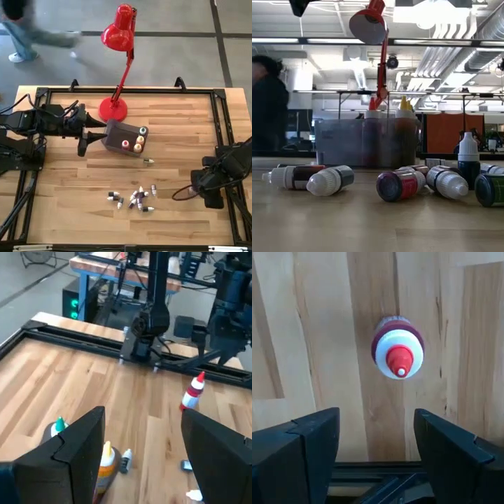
Lateral offset direction of the lone red-capped bottle located at (397, 353) relative to the TCP: left or right?

Looks like right.

Vertical offset of the lone red-capped bottle located at (397, 353) w.r.t. gripper axis, gripper frame.

Just 2.5 centimeters up.

How far from the camera would you say the lone red-capped bottle located at (397, 353) is?

That's 12.5 centimeters.

